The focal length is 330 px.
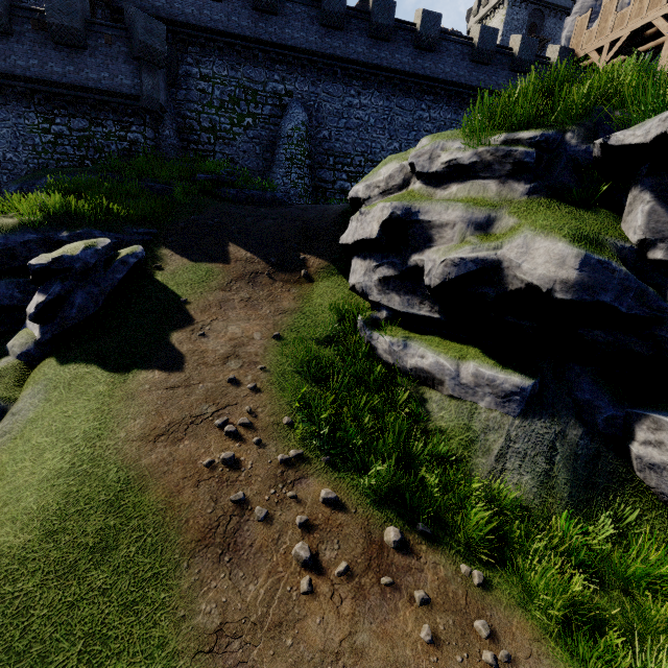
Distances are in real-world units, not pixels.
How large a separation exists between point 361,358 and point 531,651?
6384 mm

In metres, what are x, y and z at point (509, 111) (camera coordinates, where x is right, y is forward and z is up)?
(3.65, 6.93, 4.62)

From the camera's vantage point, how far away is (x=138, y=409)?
6809 millimetres

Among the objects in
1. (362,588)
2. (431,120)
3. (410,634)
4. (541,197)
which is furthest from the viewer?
(431,120)

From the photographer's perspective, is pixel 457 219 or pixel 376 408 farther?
pixel 376 408

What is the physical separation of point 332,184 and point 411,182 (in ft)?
52.6

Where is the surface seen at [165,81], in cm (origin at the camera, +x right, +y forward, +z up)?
(-954, 1891, 1427)

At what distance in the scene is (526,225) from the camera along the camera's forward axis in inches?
249

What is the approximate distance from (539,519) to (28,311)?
1230 cm

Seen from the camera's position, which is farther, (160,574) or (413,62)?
(413,62)

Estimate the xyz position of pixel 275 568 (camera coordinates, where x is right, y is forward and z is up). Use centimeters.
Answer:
(-88, 500, -351)

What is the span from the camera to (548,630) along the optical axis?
4.87m

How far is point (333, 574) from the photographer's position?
200 inches

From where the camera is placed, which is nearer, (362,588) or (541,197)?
(362,588)

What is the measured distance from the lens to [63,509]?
16.7 ft

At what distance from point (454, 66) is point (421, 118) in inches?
138

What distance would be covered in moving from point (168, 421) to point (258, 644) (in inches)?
160

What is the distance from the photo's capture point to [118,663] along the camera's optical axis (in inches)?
154

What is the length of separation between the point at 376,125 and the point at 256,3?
30.5 ft

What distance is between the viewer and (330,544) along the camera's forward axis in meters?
5.44

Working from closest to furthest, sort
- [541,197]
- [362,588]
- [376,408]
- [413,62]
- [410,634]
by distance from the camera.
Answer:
1. [410,634]
2. [362,588]
3. [541,197]
4. [376,408]
5. [413,62]

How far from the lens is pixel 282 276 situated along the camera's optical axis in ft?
41.8

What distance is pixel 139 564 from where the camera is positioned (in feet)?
15.5
